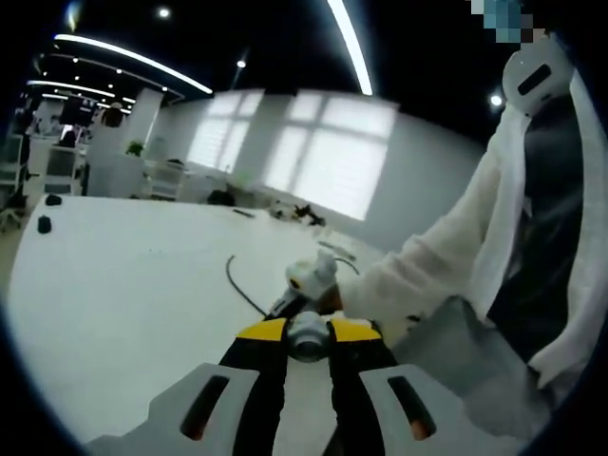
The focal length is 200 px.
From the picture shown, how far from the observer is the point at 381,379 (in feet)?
0.161

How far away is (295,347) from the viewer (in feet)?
0.272

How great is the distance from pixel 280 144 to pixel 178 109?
3743 mm

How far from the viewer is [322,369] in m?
0.311

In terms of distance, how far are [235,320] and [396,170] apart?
8.126 feet

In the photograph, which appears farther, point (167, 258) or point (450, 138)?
point (450, 138)

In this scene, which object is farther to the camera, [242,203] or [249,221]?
[242,203]

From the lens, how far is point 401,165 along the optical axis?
224.5cm

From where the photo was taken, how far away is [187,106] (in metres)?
3.703

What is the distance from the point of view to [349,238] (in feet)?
6.636

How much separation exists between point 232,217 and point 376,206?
5.929ft

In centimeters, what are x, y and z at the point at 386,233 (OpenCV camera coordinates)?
(99.2, 5.0, 236.8)

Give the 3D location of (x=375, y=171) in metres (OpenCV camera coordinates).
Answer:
(0.880, -0.735, 2.378)

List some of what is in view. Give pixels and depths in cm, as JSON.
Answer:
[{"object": "gland", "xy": [306, 334], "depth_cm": 8.4}]

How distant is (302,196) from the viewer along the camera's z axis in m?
2.758

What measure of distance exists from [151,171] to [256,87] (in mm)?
2354

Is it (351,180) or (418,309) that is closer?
(418,309)

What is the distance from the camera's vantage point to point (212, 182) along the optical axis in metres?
2.035
